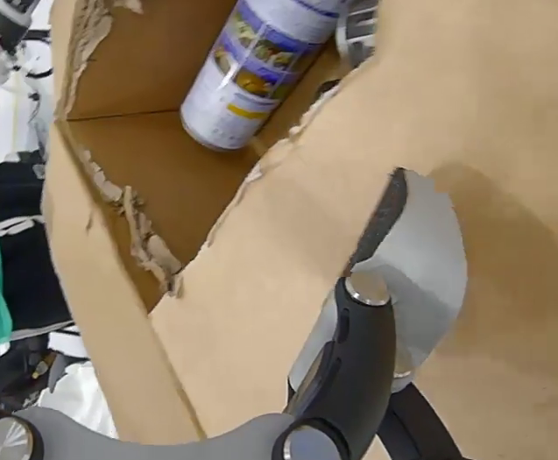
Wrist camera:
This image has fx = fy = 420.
Would you say point (95, 259) sits under 25 inches away from the camera? Write 1 for yes and 0 for no. -> 1
Would you say the spray can at pixel (282, 4) sits under 24 inches away from the camera? Write 1 for yes and 0 for no. -> 1
Would you say point (244, 369) sits under 6 inches away from the camera? Write 1 for yes and 0 for no. -> 0
Would you say point (8, 198) sits under 11 inches away from the camera? Write 1 for yes and 0 for no. -> 0
Would you say point (216, 299) sits under 19 inches away from the camera? Write 1 for yes and 0 for no. -> 1
Would you say point (111, 309) sits under 4 inches away from the camera? Write 1 for yes and 0 for no. -> 0
Could you check which is nearer to the camera, point (172, 167) or point (364, 353)? -> point (364, 353)
